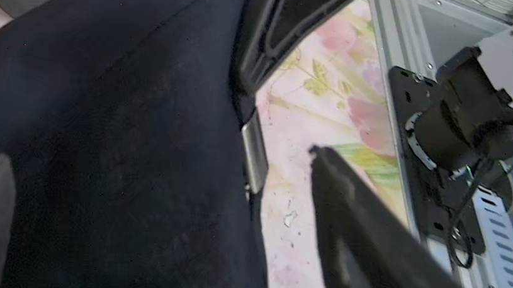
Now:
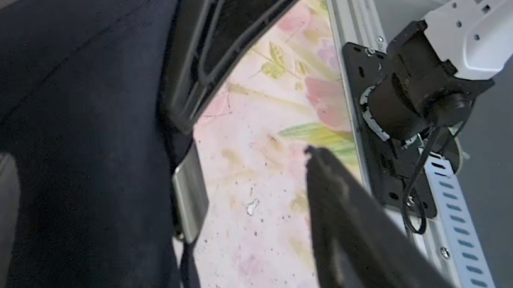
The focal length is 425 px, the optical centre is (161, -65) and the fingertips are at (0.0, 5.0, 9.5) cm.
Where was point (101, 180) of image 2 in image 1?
[175, 135]
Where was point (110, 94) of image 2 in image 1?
[186, 59]
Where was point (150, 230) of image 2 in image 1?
[219, 184]
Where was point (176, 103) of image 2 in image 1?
[246, 68]
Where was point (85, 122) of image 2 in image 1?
[166, 80]
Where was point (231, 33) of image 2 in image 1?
[293, 19]
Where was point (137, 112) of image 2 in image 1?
[211, 75]
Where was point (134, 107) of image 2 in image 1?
[209, 71]
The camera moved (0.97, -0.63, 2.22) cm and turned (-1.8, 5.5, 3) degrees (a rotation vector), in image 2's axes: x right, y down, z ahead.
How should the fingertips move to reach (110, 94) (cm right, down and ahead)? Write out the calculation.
In image 1: (186, 59)
Lens distortion: small
With the camera's turn undone = (186, 59) rotated by (1.8, -5.5, -3) degrees = (151, 44)
Disparity in y = 44 - 94 = -50 px
Pixels from centre = 44 - (-65) = 109 px
Depth = (focal length × move down - pixels from centre × move ahead) / disparity = (425 × (-0.63) - 109 × 2.22) / (-50) = (-267.75 - 241.98) / (-50) = -509.73 / (-50) = 10.2 cm
Right of the camera ≈ -1.2 cm
Down from the camera ≈ 3.6 cm
Offset = (right, down, depth) - fingertips = (-1.2, 3.6, 10.2) - (0.0, 5.0, 9.5) = (-1.2, -1.4, 0.7) cm
Would closing now pinch that exact spot? maybe
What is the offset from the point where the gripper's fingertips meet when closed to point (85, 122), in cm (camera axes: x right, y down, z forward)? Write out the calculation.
In image 1: (166, 80)
Lens distortion: small
With the camera's turn undone = (166, 80) rotated by (1.8, -5.5, -3) degrees = (132, 66)
Disparity in y = 66 - 122 = -56 px
Pixels from centre = 66 - (-65) = 131 px
Depth = (focal length × move down - pixels from centre × move ahead) / disparity = (425 × (-0.63) - 131 × 2.22) / (-56) = (-267.75 - 290.82) / (-56) = -558.57 / (-56) = 10.0 cm
Right of the camera ≈ -1.8 cm
Down from the camera ≈ 4.1 cm
Offset = (right, down, depth) - fingertips = (-1.8, 4.1, 10.0) - (0.0, 5.0, 9.5) = (-1.8, -0.9, 0.5) cm
Would closing now pinch that exact spot? maybe
